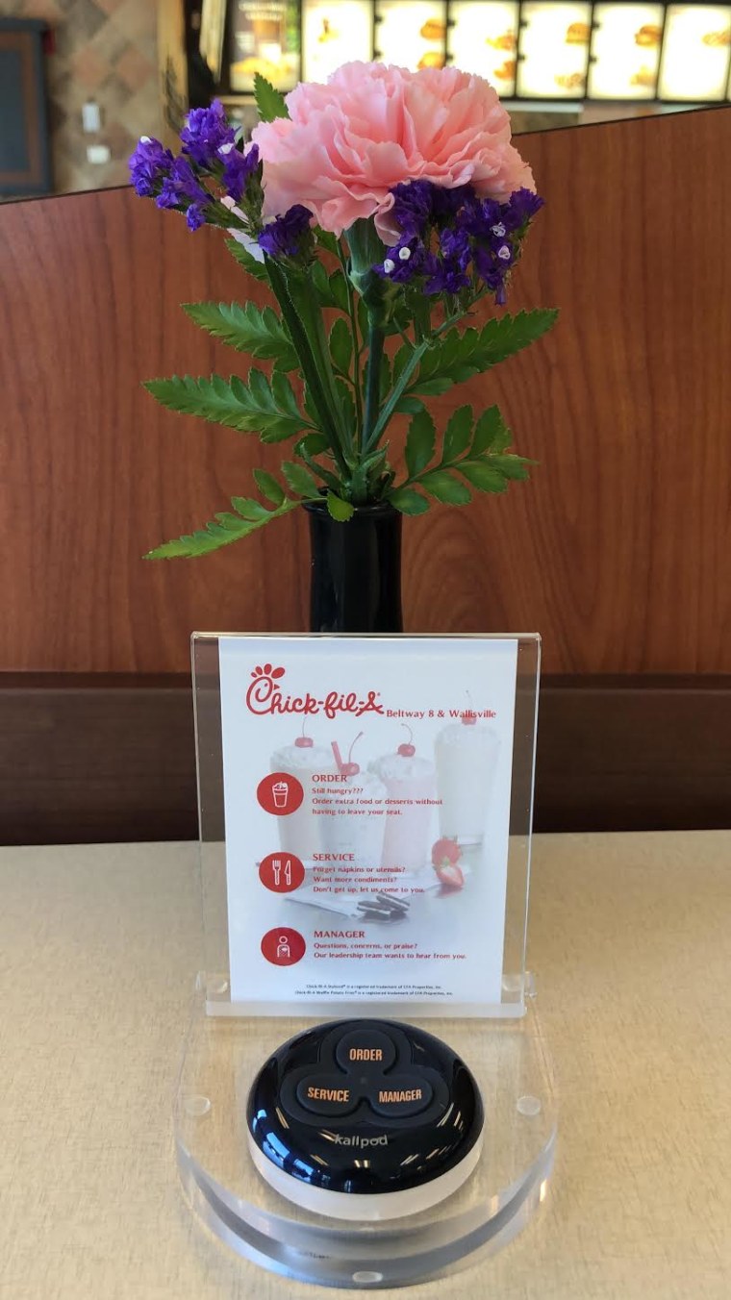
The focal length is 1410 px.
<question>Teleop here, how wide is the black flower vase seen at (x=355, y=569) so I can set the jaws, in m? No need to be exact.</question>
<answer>0.03 m wide.</answer>
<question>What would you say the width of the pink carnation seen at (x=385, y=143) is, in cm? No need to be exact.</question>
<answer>Probably around 7 cm.</answer>
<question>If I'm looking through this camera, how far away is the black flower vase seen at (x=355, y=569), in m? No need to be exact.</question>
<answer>Its depth is about 0.49 m.</answer>
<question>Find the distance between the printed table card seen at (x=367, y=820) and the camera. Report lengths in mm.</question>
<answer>Approximately 468 mm.</answer>
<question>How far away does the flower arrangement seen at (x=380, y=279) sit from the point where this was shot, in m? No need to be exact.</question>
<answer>Roughly 0.44 m from the viewpoint.</answer>
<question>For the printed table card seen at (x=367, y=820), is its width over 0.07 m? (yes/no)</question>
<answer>Yes</answer>
